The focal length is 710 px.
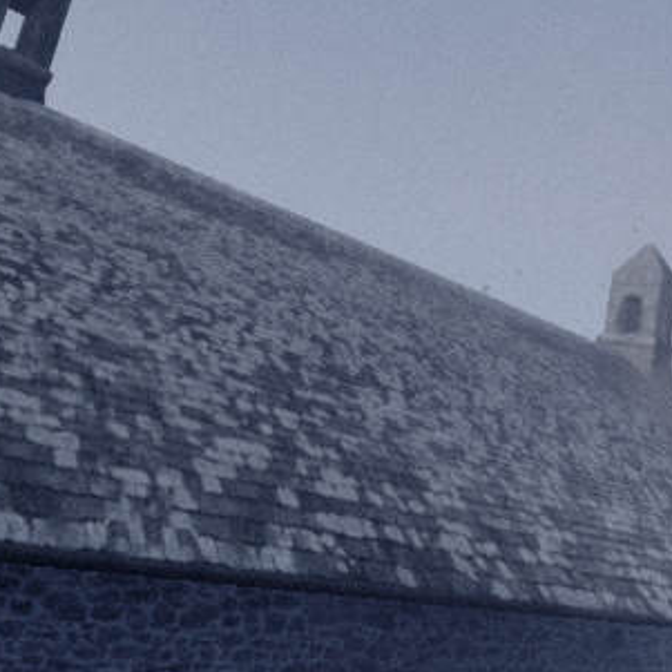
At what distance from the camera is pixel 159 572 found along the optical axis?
7796mm

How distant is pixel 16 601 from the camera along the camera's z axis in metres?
6.95

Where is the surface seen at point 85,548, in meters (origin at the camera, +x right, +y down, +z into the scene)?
(-2.55, 2.11, 7.24)

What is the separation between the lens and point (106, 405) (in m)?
8.78

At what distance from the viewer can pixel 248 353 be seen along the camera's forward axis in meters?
11.8

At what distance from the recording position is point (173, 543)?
807 centimetres

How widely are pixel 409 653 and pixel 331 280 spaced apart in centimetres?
773

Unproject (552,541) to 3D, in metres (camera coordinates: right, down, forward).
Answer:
(3.56, 3.42, 14.04)

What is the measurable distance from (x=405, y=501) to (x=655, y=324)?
58.0 ft

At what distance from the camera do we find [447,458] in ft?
44.5

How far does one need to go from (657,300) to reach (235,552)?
21.7 meters

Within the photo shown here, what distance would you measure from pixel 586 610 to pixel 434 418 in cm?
367

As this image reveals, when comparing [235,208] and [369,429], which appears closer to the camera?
[369,429]

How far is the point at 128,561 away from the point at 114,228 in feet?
20.5

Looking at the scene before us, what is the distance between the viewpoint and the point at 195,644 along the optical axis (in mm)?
8401

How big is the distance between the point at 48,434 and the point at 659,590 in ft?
40.4

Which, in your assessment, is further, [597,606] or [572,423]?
[572,423]

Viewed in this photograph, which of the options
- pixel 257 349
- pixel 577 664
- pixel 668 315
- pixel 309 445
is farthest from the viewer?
pixel 668 315

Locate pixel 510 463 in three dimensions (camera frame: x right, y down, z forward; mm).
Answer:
(3146, 2294, 15084)

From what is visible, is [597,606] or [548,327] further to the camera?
[548,327]

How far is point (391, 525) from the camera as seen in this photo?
36.4 feet

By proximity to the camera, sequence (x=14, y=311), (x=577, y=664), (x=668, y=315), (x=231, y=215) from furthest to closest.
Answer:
(x=668, y=315)
(x=231, y=215)
(x=577, y=664)
(x=14, y=311)

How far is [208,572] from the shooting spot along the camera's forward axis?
26.9 feet
